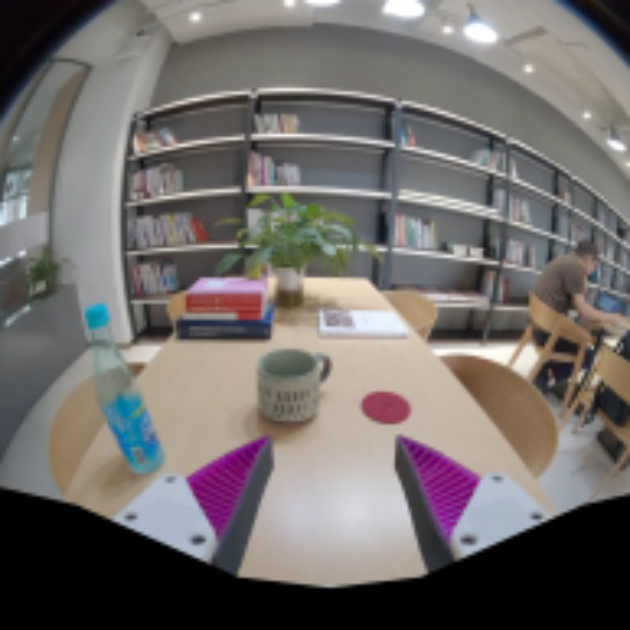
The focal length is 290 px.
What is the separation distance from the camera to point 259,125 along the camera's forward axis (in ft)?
5.88

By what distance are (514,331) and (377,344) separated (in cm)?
291.7

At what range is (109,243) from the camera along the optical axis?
1.81m

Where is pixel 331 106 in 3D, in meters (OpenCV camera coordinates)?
(0.105, -1.736, 1.884)

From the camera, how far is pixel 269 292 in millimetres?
1091

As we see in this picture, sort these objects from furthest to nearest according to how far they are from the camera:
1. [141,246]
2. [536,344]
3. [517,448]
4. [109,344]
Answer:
[141,246]
[536,344]
[517,448]
[109,344]

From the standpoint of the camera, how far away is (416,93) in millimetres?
1825

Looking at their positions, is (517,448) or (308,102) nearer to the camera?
(517,448)

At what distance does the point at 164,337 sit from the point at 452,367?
7.748 ft

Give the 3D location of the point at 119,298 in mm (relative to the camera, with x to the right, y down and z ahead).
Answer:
(-1661, -159, 1988)

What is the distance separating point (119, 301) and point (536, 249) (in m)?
4.10

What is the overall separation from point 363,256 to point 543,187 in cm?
226.4

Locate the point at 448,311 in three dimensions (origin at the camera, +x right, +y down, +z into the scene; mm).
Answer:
(1314, -44, 2600)

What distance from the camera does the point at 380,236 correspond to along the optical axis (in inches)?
89.11

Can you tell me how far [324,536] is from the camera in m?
0.24

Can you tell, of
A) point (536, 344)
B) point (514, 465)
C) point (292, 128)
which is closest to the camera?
point (514, 465)

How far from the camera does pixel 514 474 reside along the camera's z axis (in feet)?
0.95

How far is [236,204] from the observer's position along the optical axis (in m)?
2.15

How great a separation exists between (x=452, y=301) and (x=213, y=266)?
2.03 m

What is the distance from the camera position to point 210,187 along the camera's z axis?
207.5cm

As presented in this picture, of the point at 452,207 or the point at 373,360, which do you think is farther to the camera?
the point at 452,207

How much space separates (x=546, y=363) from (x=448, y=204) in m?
1.43
